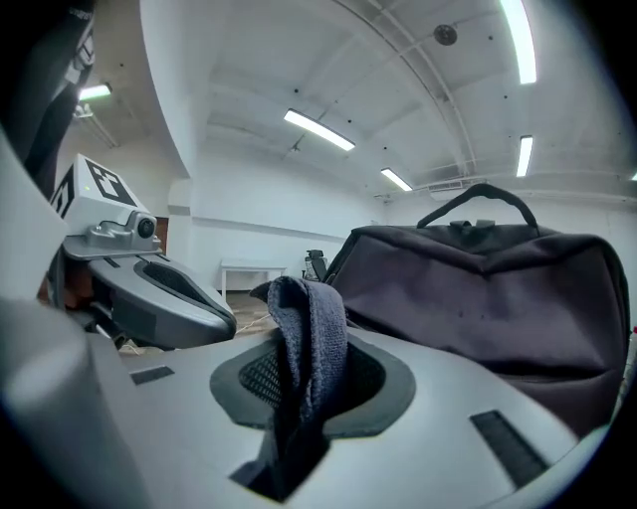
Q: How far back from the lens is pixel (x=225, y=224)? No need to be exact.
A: 9 ft
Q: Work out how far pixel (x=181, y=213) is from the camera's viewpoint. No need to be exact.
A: 7 ft
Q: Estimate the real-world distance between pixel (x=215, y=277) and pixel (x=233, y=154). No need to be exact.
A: 8 ft
